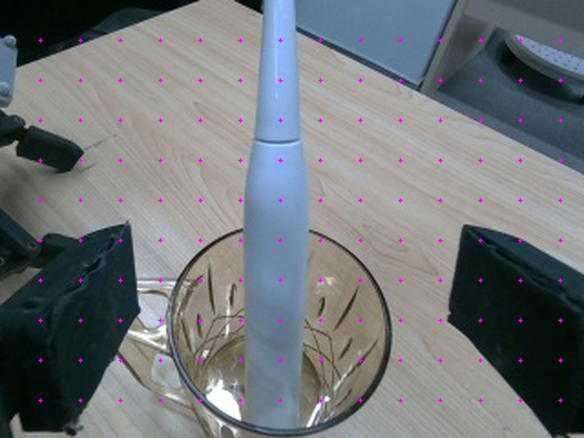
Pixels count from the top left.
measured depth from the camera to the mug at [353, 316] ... 17cm
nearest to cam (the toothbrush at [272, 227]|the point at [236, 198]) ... the toothbrush at [272, 227]
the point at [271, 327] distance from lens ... 15cm
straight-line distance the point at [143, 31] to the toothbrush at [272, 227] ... 40cm
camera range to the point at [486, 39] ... 166cm
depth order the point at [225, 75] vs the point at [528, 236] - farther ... the point at [225, 75]
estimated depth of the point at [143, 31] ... 43cm
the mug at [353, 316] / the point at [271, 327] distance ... 4cm
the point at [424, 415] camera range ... 22cm
